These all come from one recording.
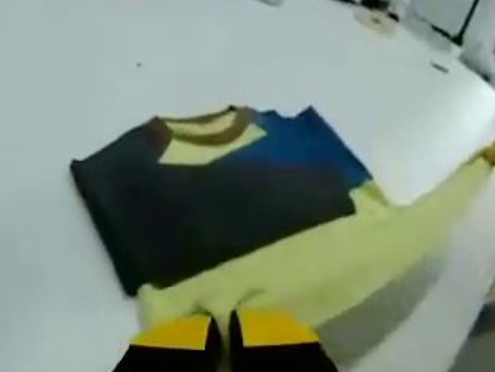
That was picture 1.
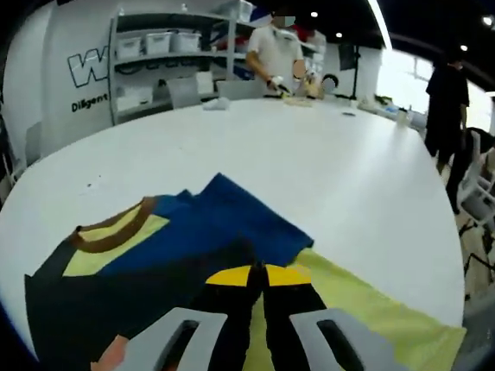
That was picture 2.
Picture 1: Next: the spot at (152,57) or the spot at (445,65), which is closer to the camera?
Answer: spot at (152,57)
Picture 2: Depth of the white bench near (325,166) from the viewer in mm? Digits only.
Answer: 337
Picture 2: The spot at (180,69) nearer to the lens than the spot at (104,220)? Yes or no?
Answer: no
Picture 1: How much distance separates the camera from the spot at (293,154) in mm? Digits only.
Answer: 437
